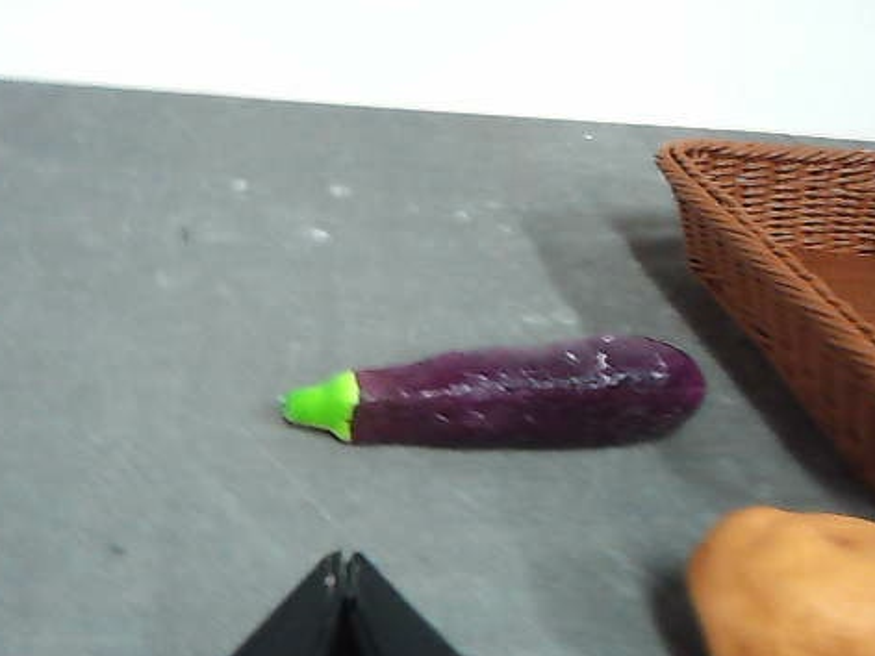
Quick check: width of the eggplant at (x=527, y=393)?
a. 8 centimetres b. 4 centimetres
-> b
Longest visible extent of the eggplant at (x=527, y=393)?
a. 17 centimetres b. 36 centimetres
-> a
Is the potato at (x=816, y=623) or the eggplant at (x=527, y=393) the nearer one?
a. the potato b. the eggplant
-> a
